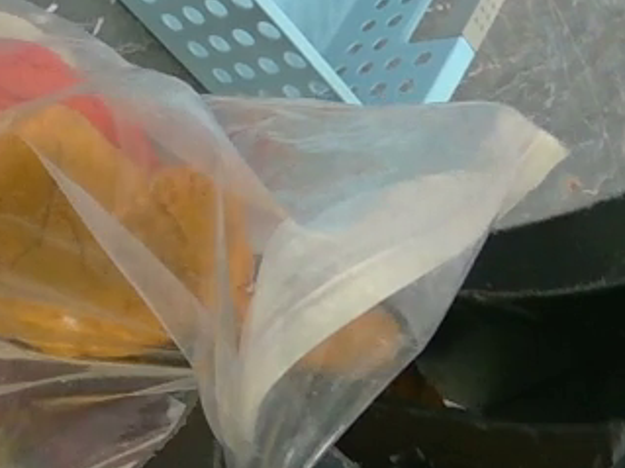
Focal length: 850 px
Prompt: Which one's further back, the spot at pixel (257, 30) or the spot at pixel (500, 431)?
Response: spot at pixel (257, 30)

Prompt: i need the depth for the spot at pixel (608, 216)
Give it in cm. Digits only.
Response: 14.4

Prompt: From this vantage point, how far off is the spot at pixel (447, 61), in cm? Digits only.
Response: 34.1

Prompt: Give me the range from the camera to the spot at pixel (267, 83). Give it in cm. Digits only.
Response: 32.7

